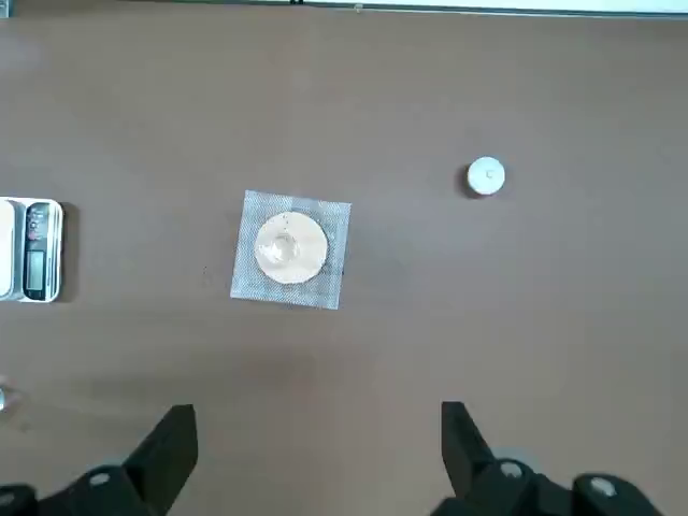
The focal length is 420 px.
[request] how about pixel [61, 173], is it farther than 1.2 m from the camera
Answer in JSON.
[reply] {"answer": false}
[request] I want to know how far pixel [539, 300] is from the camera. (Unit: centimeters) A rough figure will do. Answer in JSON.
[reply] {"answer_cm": 62}
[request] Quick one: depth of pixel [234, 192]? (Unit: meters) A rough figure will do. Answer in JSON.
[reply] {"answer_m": 0.62}
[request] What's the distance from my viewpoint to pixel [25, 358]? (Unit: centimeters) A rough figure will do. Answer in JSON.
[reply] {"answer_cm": 61}
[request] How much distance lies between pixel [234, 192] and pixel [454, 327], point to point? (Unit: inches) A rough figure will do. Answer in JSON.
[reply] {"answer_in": 15}
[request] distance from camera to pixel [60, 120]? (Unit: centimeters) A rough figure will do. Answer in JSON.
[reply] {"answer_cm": 62}
